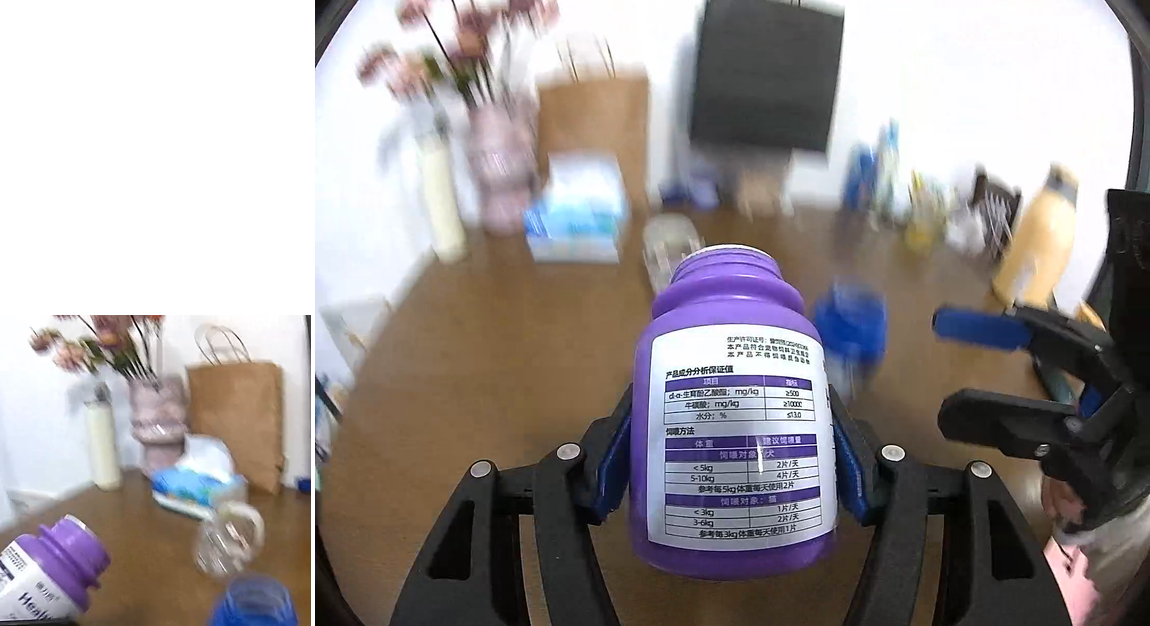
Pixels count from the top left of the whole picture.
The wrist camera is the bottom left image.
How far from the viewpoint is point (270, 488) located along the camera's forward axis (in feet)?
1.953

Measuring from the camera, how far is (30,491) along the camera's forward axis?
1.215 m

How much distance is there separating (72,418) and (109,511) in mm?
500

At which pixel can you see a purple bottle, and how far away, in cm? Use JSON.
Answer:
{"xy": [36, 579], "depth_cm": 13.2}

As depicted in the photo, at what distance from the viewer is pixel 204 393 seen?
0.652 meters

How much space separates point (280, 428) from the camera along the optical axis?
1.916 ft

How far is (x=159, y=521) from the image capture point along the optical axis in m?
0.501

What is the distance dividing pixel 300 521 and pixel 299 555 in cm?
11.2

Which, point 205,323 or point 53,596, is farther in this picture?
point 205,323

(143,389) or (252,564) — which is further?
(143,389)

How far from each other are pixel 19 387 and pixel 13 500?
539 mm

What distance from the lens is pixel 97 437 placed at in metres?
0.666

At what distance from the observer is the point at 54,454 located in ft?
3.490

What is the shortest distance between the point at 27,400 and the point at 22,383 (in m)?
0.071

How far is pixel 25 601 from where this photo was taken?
0.128 metres

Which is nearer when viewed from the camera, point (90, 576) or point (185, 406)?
point (90, 576)

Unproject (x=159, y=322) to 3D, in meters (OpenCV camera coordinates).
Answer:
(0.011, -0.257, 0.492)

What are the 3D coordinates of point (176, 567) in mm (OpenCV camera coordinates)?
(26, 118, 369)
